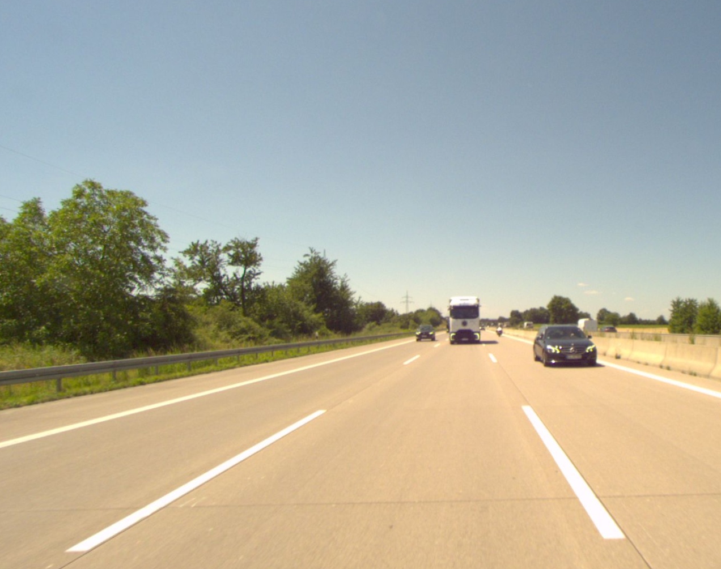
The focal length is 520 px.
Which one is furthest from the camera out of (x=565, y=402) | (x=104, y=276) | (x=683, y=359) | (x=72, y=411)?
(x=104, y=276)

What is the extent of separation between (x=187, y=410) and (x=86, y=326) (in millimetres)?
19488

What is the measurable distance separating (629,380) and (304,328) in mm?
50670

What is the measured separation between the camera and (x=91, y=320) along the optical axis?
1150 inches

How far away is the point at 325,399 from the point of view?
12.1 meters

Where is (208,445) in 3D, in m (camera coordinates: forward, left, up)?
(8.04, 2.09, -2.38)

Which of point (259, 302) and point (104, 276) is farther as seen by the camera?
point (259, 302)

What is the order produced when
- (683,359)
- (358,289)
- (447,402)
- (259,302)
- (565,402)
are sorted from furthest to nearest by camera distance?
(358,289)
(259,302)
(683,359)
(447,402)
(565,402)

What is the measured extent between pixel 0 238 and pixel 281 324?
23.8 metres

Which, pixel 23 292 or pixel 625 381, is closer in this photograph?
pixel 625 381

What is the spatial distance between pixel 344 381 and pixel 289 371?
536 cm

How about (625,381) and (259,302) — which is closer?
(625,381)

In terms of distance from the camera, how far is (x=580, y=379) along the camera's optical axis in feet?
44.3

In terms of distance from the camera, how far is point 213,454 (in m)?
7.41

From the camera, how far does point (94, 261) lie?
3180 cm

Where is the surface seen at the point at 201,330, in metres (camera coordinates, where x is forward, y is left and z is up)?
(41.91, 11.14, -3.67)

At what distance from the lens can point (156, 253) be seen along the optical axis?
36861mm

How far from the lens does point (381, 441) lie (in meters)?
7.39

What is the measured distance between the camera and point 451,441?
704 cm

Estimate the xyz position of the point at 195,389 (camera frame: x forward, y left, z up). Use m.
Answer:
(15.94, 4.44, -3.06)

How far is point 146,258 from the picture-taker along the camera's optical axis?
33546 millimetres

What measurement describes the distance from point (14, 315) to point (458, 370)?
24.8 metres

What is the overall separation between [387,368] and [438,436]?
1236 centimetres
